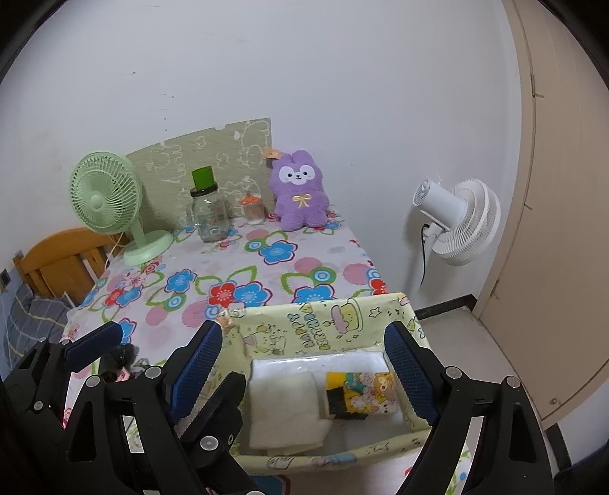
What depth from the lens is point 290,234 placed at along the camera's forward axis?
560 mm

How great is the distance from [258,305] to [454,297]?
120.2 cm

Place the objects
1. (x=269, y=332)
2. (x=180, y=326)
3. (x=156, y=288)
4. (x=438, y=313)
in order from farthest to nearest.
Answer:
(x=438, y=313), (x=156, y=288), (x=180, y=326), (x=269, y=332)

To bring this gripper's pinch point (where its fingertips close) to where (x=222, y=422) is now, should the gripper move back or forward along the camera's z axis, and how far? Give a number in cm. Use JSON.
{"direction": "back", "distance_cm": 5.3}

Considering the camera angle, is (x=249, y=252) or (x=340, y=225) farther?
(x=340, y=225)

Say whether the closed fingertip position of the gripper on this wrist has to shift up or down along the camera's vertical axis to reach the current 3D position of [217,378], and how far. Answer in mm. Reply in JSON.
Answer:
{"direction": "down", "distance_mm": 70}

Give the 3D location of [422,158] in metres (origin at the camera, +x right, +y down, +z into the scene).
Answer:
(0.400, -0.343, 0.654)

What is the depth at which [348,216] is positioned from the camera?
0.742 m

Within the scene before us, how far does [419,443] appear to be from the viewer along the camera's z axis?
10.8 cm

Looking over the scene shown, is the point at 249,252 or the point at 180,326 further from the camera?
the point at 249,252

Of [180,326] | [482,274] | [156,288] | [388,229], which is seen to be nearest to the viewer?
[180,326]

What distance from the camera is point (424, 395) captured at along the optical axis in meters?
0.065

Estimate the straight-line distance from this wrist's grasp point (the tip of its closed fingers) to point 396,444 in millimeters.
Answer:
105

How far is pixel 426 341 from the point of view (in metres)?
0.176

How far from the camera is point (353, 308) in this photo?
0.231 m

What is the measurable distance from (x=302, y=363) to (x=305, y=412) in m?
0.074

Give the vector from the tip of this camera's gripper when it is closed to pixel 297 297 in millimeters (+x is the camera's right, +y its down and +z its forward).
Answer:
(-9, 23, 251)

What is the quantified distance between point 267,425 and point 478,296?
1.392 metres

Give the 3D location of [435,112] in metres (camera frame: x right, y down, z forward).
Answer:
(0.437, -0.489, 0.564)

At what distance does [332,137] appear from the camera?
598 mm

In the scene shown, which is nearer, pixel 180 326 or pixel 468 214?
pixel 180 326

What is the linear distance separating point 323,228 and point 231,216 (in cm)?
29.6

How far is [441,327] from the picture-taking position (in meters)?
1.101

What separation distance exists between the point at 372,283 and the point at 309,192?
28.3cm

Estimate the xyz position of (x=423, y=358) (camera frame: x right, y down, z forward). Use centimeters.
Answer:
(4.7, 3.8, 7.7)

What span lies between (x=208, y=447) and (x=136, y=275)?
0.567 meters

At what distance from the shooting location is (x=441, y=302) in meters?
1.114
